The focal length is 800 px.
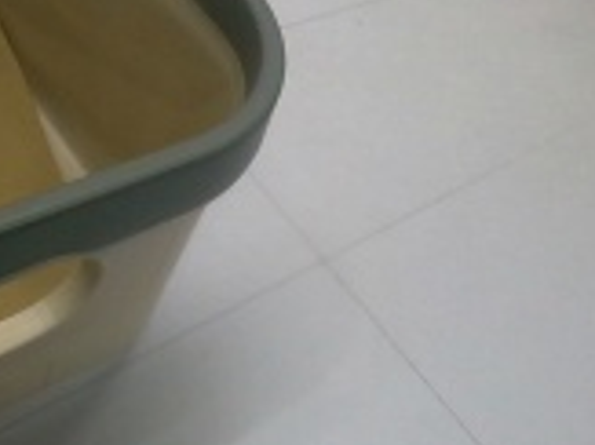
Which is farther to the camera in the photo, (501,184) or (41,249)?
(501,184)

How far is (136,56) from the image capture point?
7.63 inches

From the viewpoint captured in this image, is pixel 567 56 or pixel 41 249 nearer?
pixel 41 249

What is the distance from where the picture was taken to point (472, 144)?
11.99 inches

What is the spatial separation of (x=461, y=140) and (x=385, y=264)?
0.075 metres

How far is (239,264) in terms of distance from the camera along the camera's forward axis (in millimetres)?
234

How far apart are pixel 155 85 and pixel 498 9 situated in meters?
0.225

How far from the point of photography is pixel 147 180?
129 mm

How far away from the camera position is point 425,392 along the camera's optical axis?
0.228m

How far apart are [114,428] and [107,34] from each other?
0.098 meters

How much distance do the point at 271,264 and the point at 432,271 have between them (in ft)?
0.180

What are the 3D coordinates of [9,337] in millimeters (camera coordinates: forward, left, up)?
(141, 53, -21)

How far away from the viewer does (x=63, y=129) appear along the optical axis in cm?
23.3

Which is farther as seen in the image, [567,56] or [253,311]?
[567,56]

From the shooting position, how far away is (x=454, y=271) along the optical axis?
0.856 feet

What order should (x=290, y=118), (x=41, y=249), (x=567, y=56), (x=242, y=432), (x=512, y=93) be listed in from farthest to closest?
1. (x=567, y=56)
2. (x=512, y=93)
3. (x=290, y=118)
4. (x=242, y=432)
5. (x=41, y=249)

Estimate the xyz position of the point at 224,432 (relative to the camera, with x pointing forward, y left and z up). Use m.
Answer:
(0.199, 0.019, -0.054)

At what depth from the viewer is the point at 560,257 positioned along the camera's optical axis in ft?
0.928

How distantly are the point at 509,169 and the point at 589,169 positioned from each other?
0.127ft

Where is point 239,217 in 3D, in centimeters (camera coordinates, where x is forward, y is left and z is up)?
(24.5, 1.8, 0.1)

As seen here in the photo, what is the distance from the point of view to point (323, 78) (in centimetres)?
30.0

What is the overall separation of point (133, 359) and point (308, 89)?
0.132m

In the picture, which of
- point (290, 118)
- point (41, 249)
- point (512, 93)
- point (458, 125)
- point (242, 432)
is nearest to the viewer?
point (41, 249)
